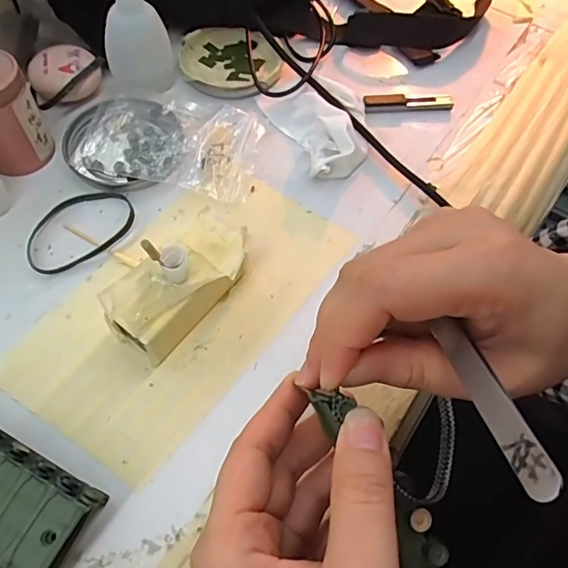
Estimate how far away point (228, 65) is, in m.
0.380
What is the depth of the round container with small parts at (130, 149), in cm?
34.1
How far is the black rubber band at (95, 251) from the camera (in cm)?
31.1
